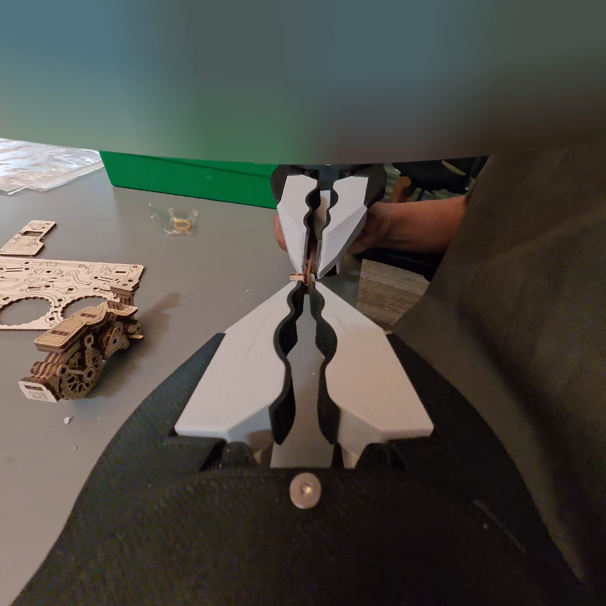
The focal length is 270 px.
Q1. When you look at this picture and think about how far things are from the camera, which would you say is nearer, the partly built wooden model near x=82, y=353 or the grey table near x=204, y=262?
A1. The closer one is the partly built wooden model.

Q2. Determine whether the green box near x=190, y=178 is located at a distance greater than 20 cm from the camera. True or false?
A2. True.

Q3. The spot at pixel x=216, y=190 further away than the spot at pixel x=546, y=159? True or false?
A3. True.

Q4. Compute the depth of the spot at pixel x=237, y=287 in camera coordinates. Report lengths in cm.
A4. It's roughly 29.3 cm from the lens.

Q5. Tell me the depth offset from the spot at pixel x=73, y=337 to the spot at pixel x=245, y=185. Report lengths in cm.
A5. 26.0 cm behind.

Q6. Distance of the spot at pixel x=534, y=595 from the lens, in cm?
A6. Roughly 3.8 cm from the viewpoint.

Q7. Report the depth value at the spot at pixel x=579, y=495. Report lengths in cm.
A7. Around 11.4 cm.

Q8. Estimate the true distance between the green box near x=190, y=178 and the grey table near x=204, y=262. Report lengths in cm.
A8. Roughly 17.7 cm.

